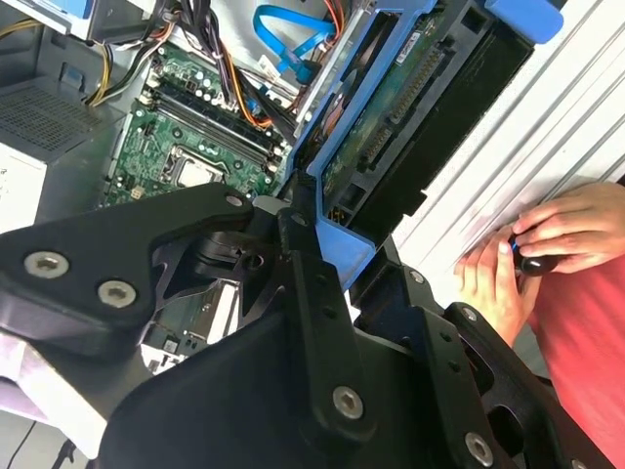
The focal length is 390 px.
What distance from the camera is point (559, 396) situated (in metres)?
0.609

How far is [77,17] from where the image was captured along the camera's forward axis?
24.6 cm

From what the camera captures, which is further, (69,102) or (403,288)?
(69,102)

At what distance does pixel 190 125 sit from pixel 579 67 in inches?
16.68

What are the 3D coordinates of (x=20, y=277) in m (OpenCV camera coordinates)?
(-0.047, 0.007, 0.062)

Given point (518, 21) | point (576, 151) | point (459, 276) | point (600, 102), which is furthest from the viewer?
point (459, 276)

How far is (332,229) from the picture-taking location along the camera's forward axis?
0.125m

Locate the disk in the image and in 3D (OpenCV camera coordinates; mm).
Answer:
(391, 147), at (25, -26, 119)

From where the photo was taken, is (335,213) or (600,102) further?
(600,102)

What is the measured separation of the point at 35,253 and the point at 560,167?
0.537 metres

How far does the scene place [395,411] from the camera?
3.03 inches

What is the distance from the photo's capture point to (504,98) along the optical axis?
0.427 meters

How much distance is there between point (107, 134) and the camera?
0.407m

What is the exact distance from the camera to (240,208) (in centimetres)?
11.5

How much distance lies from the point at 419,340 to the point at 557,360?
66.3 centimetres

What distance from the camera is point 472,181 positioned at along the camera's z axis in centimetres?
47.8

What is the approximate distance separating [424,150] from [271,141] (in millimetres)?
333

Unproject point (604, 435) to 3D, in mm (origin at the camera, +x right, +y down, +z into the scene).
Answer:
(403, 279, 525)
